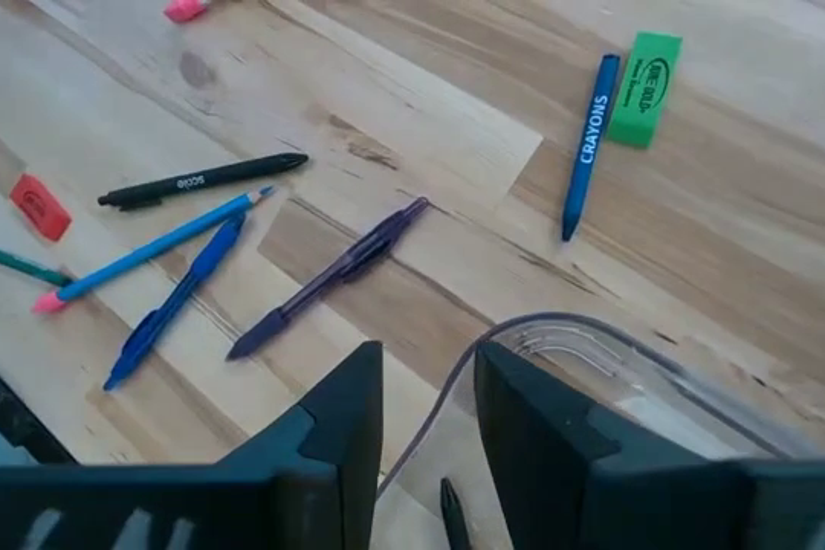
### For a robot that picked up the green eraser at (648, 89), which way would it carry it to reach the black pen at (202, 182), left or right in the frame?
Left

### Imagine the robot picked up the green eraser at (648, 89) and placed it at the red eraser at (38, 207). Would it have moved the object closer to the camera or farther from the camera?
Farther

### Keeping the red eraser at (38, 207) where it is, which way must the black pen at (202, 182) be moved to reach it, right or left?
Left

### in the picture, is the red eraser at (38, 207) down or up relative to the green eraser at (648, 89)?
Down

